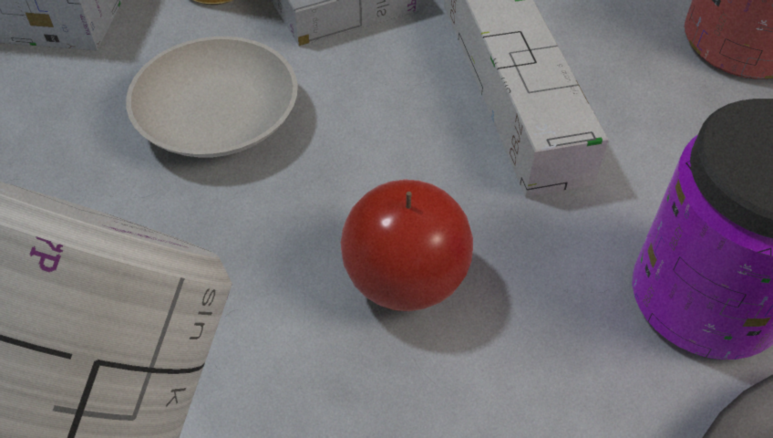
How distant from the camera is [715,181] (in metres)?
0.348

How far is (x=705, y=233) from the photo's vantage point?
361mm

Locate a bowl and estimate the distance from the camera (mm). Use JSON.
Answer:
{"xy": [211, 96], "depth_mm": 535}

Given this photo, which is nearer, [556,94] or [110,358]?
[110,358]

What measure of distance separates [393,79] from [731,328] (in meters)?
0.269

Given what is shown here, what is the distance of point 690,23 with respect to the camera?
563mm

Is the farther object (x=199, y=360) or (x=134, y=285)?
(x=199, y=360)

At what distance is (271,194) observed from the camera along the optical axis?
489mm

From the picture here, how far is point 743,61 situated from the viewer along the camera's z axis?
1.767 feet

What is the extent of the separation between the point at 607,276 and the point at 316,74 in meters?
0.236

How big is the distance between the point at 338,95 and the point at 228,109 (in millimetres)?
73

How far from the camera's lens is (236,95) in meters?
0.536

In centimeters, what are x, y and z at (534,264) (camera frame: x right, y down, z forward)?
(8.3, 2.5, 45.9)

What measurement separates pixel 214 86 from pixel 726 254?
0.336 m

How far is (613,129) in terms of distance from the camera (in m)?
0.524

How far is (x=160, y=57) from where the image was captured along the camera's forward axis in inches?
20.92

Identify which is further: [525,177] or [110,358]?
[525,177]

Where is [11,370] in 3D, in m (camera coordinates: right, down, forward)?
(-0.084, 0.034, 0.184)
